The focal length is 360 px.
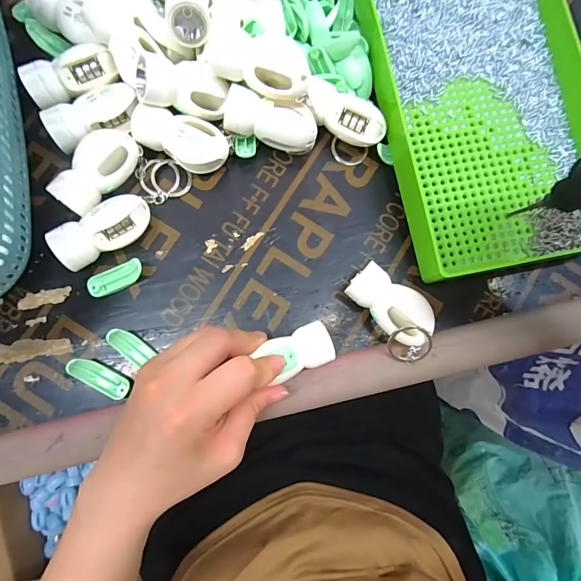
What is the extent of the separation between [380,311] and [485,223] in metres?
0.111

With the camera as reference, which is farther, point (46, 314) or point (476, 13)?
point (476, 13)

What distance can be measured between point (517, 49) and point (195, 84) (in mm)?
251

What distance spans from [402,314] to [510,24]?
0.250 metres

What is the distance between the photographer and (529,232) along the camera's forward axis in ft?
0.910

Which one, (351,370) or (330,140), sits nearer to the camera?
(351,370)

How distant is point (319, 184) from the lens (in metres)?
0.287

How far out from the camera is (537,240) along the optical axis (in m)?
0.274

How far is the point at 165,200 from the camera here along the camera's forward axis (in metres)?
0.275

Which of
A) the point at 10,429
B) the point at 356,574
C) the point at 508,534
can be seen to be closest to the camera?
the point at 10,429

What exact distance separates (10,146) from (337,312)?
242 mm

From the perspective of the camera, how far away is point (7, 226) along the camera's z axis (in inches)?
8.43

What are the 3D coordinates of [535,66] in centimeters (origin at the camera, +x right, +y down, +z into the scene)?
(19.2, -17.5, 29.2)

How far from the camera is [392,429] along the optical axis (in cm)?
39.1

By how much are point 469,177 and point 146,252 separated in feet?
0.828

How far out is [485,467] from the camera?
67.3cm

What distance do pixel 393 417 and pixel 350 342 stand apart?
0.180 meters

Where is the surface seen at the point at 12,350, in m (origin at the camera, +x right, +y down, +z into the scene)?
(-0.195, 0.043, 0.249)

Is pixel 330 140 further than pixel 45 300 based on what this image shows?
Yes

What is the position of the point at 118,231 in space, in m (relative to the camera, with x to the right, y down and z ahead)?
(-0.119, -0.041, 0.250)

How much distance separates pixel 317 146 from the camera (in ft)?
0.951

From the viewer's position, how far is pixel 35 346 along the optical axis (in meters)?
0.252

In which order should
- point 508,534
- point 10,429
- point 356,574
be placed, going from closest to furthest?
point 10,429, point 356,574, point 508,534
